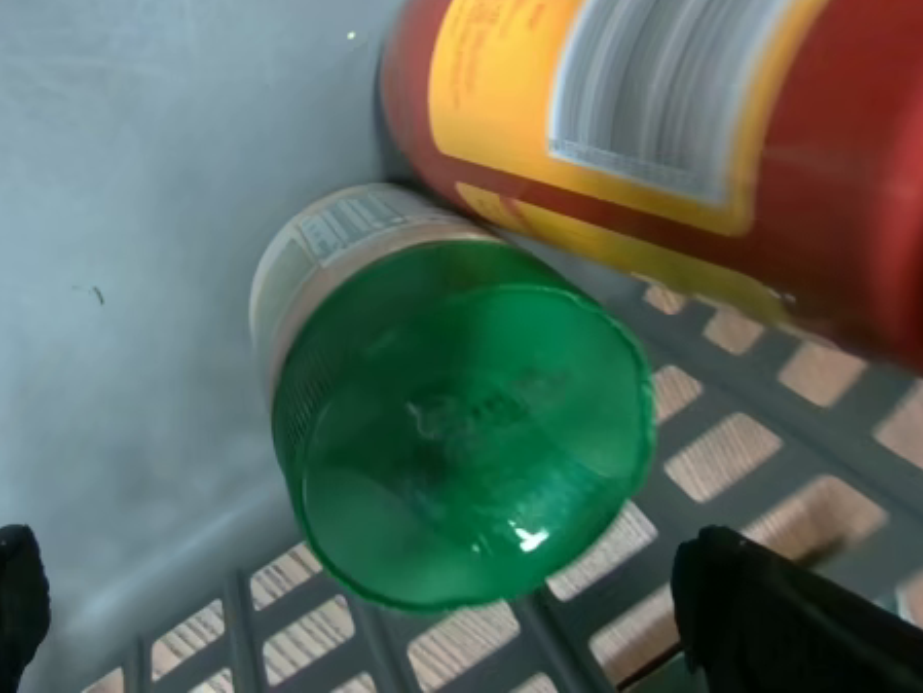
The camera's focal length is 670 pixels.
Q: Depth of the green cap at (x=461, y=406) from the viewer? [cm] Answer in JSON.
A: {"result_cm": 10.7}
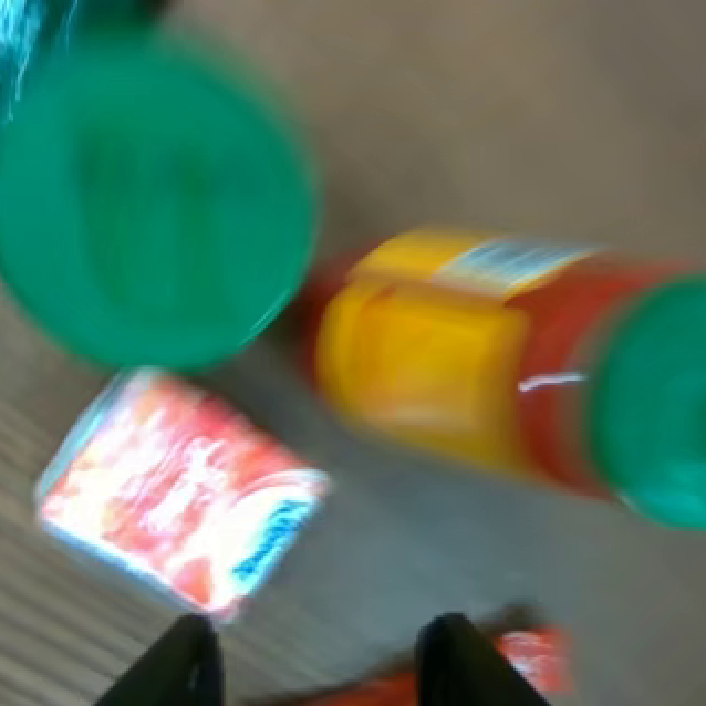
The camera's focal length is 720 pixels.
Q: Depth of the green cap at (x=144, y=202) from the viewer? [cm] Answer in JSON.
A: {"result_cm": 14.1}
